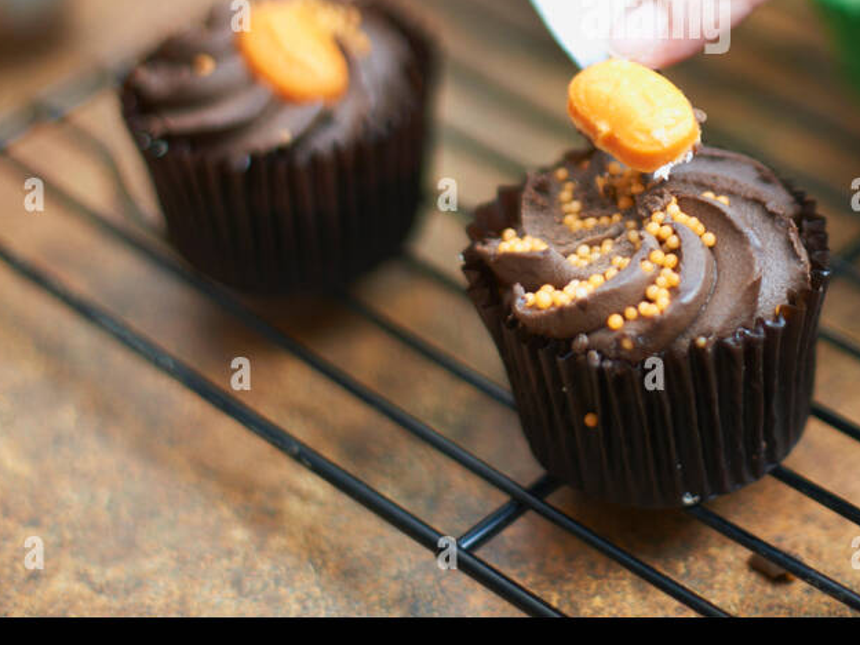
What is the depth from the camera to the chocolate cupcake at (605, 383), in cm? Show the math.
Opposite edges: (462, 271), (829, 271)
Physical size parallel to the image plane ≈ 6.6 cm
Size in pixels = 829 - 462 = 367 px
Focal length ≈ 2210 px
Distance = focal length × physical size / size in pixels = 2210 × 6.6 / 367 = 39.7 cm
